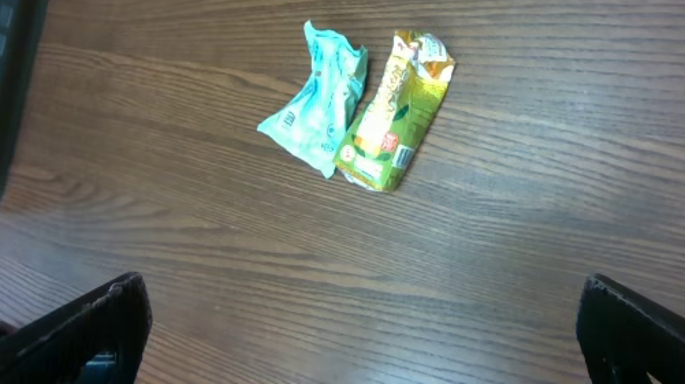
**Guess the length of the green packet at x=387, y=130.**
Roughly 6 inches.

